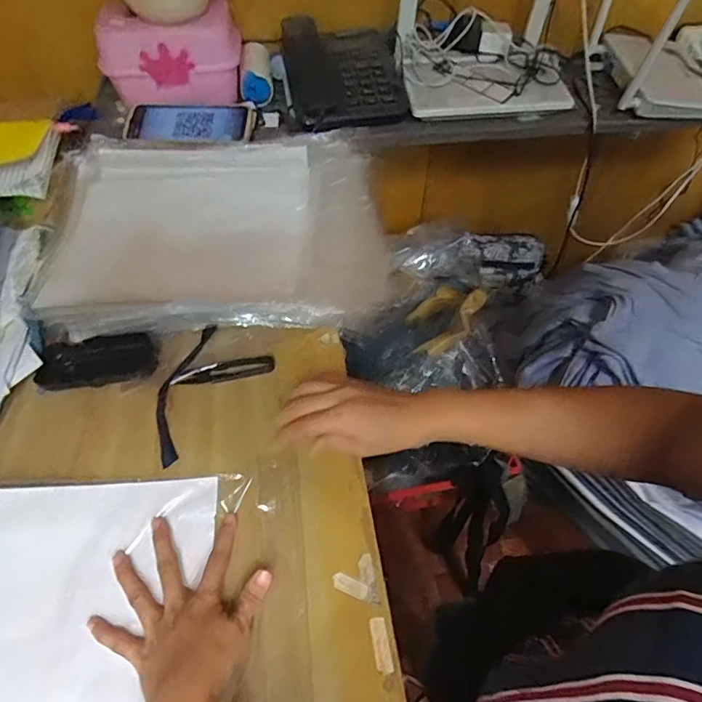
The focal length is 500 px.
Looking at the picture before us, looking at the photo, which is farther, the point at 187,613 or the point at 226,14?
the point at 226,14

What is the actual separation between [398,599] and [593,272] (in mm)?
843

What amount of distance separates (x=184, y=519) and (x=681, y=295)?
2.275 feet

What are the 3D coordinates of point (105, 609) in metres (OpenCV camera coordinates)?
(-0.193, 0.203, 0.392)

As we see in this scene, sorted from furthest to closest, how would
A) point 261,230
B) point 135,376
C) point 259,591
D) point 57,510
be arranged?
point 261,230 → point 135,376 → point 57,510 → point 259,591

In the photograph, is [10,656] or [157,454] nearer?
[10,656]

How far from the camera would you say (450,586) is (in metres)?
1.21

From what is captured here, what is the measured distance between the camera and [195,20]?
2.016 ft

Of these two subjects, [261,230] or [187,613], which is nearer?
[187,613]

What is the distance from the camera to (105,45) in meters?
0.62

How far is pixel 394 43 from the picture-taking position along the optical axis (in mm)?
711

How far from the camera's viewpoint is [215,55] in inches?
25.67

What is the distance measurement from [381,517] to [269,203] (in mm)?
913

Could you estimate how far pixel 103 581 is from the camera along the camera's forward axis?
0.40m

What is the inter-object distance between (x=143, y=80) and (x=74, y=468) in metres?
0.50

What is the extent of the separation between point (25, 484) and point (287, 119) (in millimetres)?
524

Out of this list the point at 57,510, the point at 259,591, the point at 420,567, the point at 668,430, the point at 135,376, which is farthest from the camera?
the point at 420,567

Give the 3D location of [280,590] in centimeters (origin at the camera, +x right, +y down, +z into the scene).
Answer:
(-5.6, 19.1, 39.8)

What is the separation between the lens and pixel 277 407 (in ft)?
1.64

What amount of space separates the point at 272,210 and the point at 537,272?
698 millimetres

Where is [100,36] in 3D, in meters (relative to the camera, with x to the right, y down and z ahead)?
(-0.312, -0.392, 0.622)

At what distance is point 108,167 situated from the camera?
60.0 cm

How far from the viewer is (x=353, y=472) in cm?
45.0
